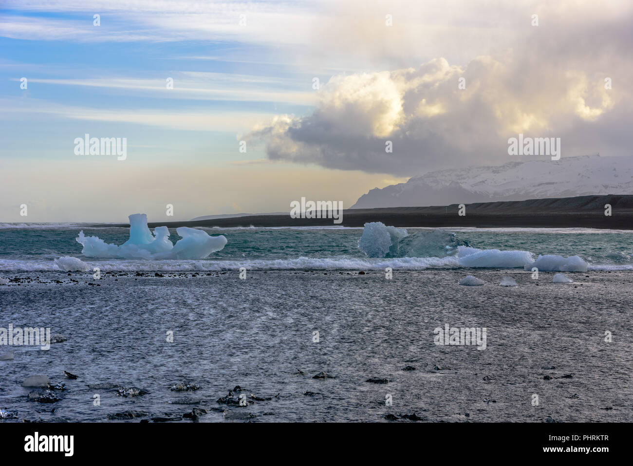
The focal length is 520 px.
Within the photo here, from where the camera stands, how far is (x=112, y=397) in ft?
18.5

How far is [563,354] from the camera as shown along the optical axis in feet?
24.9

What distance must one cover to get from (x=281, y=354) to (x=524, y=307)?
6724mm

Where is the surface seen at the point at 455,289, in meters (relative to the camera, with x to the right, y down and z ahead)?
(4.00, 1.63, 14.90)

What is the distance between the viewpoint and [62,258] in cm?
2166

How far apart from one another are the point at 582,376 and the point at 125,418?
5.36 meters

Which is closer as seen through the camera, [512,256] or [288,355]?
[288,355]

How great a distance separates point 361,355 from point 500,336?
2879mm

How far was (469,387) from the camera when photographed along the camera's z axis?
238 inches

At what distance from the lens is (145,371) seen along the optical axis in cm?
671

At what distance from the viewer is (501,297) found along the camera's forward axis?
1345 centimetres

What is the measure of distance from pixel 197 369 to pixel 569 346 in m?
5.70

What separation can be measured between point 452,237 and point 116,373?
21.1 m

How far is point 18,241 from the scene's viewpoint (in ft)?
137

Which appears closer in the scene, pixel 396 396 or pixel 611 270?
pixel 396 396

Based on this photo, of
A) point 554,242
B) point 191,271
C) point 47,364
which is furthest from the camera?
point 554,242

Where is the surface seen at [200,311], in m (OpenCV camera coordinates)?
(-2.56, 1.73, 11.42)

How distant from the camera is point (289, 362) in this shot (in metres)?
7.18

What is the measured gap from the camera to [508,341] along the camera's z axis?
28.1ft

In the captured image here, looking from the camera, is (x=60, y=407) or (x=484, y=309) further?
(x=484, y=309)

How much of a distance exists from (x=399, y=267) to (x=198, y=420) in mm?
17871

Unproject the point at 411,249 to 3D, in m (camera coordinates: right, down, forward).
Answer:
(4.79, 0.84, 26.09)

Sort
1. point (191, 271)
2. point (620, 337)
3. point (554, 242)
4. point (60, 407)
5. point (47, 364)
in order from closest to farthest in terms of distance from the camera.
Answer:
point (60, 407)
point (47, 364)
point (620, 337)
point (191, 271)
point (554, 242)
